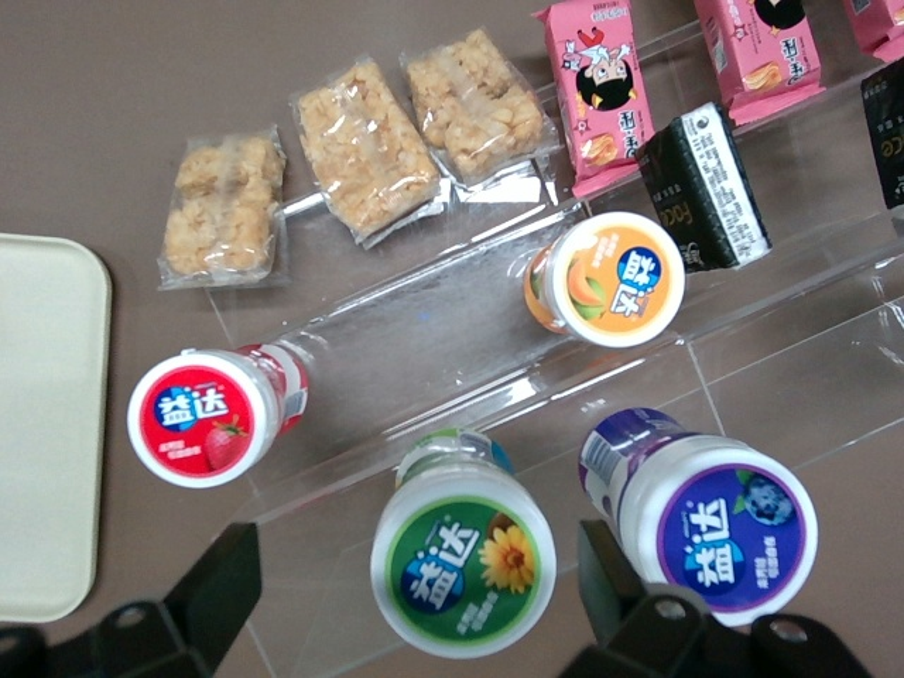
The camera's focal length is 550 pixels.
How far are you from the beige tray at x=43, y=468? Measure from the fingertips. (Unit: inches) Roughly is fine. 14 inches.
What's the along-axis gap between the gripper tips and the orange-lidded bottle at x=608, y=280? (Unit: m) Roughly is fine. 0.07 meters.
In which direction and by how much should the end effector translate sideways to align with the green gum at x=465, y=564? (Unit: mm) 12 millimeters to the right.
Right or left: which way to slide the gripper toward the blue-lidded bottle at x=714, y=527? Right.
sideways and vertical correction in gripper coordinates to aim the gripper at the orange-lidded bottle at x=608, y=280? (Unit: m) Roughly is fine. 0.07 meters to the right, 0.07 meters up.
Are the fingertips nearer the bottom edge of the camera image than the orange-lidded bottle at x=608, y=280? Yes.
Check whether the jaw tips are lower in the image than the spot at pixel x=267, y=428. Yes.
